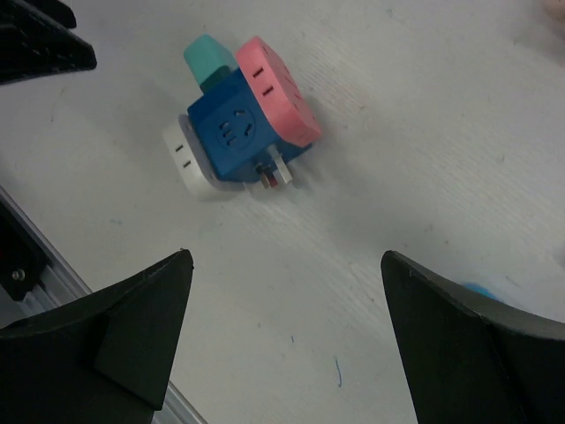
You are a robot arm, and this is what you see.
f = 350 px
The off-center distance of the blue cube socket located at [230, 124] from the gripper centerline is 3.8 cm to the left.
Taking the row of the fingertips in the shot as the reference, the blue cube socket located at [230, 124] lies above it.
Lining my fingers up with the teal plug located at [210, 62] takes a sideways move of 5.5 cm to the left.
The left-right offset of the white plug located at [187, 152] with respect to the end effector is 6.7 cm to the left.
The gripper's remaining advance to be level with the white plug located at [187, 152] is 10.0 cm.
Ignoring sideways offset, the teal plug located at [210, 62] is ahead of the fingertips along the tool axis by 16.0 cm.
